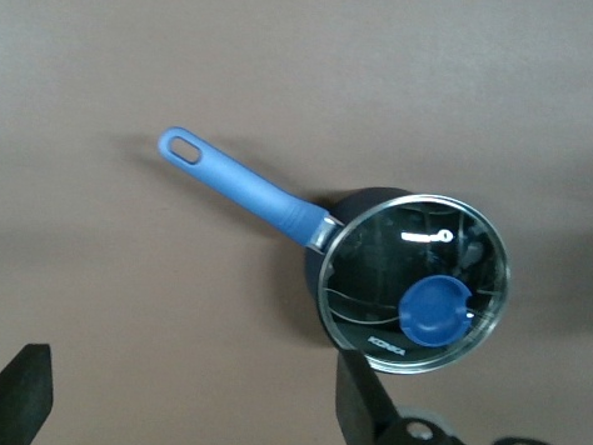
(1) To get my fingers lined up with the lid at (414,274), which way and how far do I move sideways? Use a full sentence.
Solution: The side-to-side move that centers the gripper on the lid at (414,274) is 6.8 inches right.
(2) Moving forward 14 inches along where it's aimed, does the hand stay short of the lid at (414,274)? Return a boolean.
Solution: False
